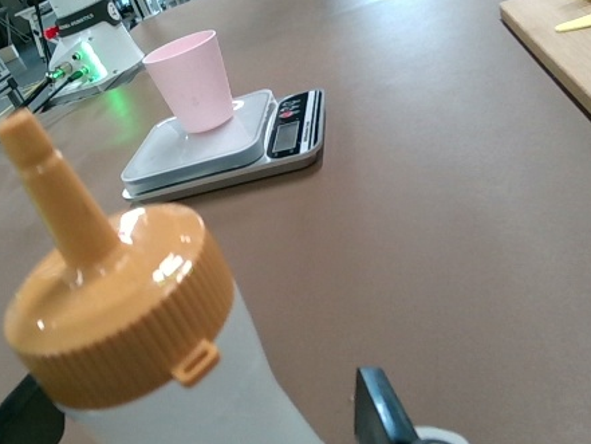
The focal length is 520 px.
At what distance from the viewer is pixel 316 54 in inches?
28.64

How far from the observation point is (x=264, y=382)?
0.440 ft

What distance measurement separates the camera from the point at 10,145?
100 mm

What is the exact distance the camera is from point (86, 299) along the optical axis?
10.7cm

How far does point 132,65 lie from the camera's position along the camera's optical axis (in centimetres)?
104.1

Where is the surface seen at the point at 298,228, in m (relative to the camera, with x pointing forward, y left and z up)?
(0.396, -0.001, -0.005)

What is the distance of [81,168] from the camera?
0.657 metres

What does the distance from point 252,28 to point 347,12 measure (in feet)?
0.713

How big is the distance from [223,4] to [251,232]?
3.649 ft

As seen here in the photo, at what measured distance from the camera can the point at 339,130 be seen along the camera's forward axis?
1.658ft

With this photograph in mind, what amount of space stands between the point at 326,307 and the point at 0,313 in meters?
0.297

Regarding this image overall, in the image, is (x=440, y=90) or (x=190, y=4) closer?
(x=440, y=90)

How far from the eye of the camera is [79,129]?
0.812m

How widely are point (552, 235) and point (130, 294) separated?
0.275m

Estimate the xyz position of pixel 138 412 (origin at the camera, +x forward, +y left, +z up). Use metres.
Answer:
(0.109, 0.033, -0.040)

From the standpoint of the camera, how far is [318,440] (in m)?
0.170

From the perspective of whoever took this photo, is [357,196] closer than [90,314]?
No

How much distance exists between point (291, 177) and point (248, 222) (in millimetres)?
63

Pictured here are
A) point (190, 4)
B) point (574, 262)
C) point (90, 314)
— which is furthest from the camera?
point (190, 4)

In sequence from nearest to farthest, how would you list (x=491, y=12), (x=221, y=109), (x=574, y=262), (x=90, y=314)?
(x=90, y=314) < (x=574, y=262) < (x=221, y=109) < (x=491, y=12)

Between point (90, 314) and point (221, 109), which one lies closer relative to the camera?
point (90, 314)

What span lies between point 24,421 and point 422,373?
0.192 metres

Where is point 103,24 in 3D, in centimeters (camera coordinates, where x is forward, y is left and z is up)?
(99.2, 38.6, 39.7)
